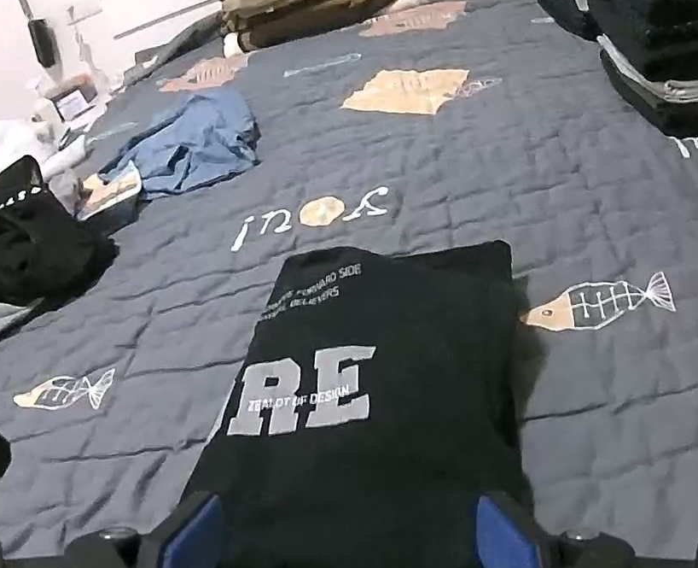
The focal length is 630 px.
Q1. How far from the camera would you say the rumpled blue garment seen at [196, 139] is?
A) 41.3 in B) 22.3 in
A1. A

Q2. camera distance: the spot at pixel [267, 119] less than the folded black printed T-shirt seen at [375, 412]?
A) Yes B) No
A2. B

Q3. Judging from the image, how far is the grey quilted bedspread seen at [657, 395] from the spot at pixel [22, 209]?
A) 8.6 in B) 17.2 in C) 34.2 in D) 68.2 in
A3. C

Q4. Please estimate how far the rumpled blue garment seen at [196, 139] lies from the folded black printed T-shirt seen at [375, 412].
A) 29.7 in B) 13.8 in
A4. A

